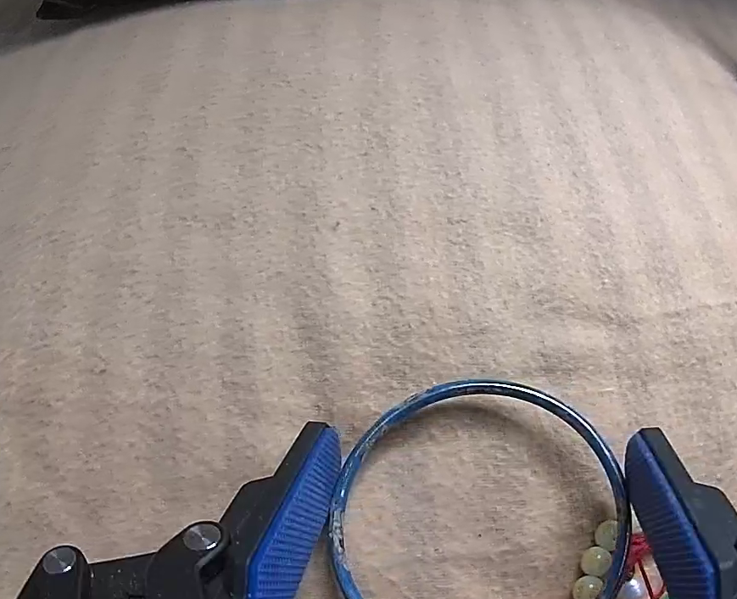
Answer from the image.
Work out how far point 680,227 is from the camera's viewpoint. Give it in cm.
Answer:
15.0 centimeters
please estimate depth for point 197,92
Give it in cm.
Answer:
17.3 centimeters
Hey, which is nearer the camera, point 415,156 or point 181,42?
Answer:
Point 415,156
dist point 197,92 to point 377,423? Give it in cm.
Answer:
13.2 centimeters
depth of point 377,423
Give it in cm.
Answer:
12.3 centimeters
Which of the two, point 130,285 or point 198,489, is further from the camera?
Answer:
Point 130,285
